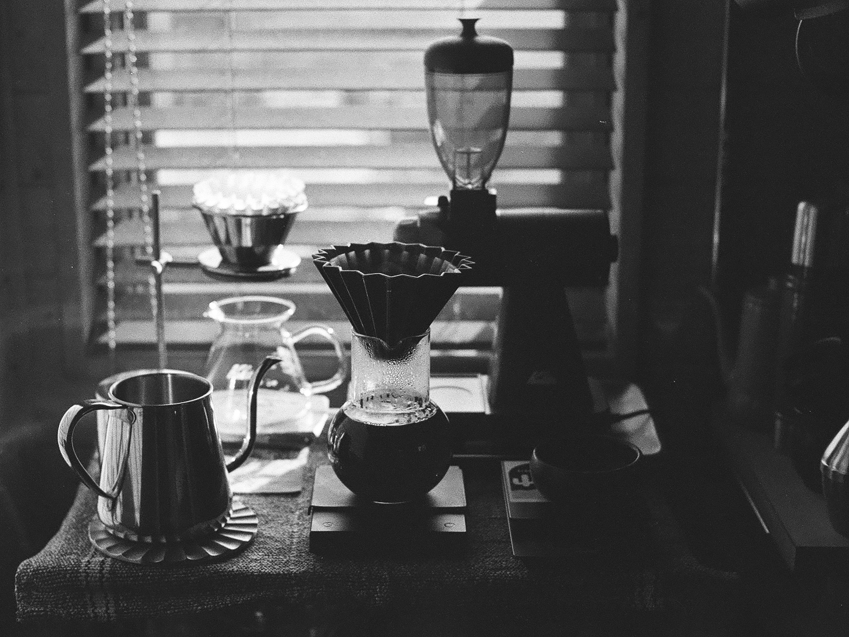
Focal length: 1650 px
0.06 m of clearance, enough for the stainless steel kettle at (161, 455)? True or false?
false
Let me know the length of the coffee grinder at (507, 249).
0.39 m
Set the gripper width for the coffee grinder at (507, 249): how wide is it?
0.19 m
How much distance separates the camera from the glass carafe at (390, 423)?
1.41 m
